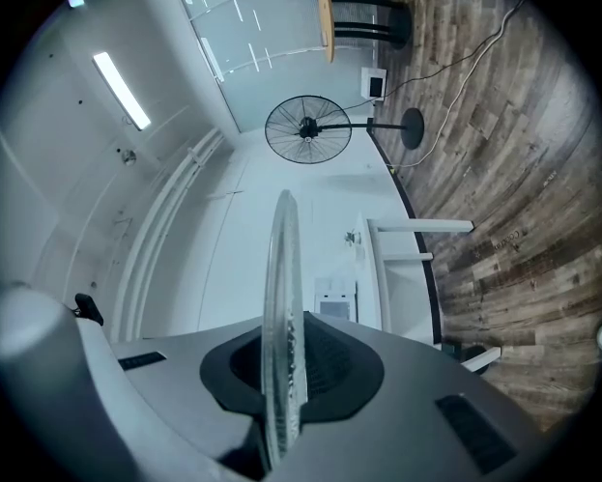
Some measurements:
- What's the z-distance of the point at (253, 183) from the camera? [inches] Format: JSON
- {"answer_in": 71.7}
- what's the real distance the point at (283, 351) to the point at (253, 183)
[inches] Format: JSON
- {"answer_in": 80.2}
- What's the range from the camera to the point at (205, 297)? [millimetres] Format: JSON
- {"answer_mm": 1266}
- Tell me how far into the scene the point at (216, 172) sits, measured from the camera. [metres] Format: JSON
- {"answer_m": 2.171}
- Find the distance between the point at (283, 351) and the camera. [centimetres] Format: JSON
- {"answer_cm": 7.1}
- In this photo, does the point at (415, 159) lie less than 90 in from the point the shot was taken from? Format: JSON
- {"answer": true}
